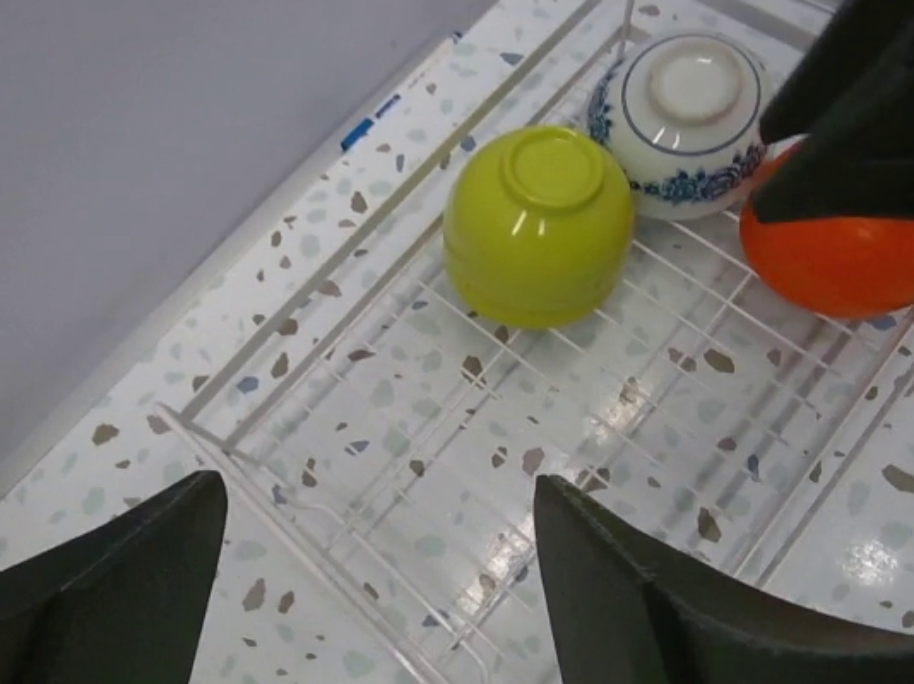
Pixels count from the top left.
Prompt: So, the lime green bowl at [538, 211] or the dish rack at [391, 448], which would you say is farther from the gripper's fingertips?
Response: the dish rack

Prompt: which way does the dish rack at [391, 448] need to move to get to the white bowl at [675, 108]? left or right?
Response: right

Prompt: Compared with the lime green bowl at [538, 211], is the white bowl at [675, 108] down or up in the picture?
Response: up

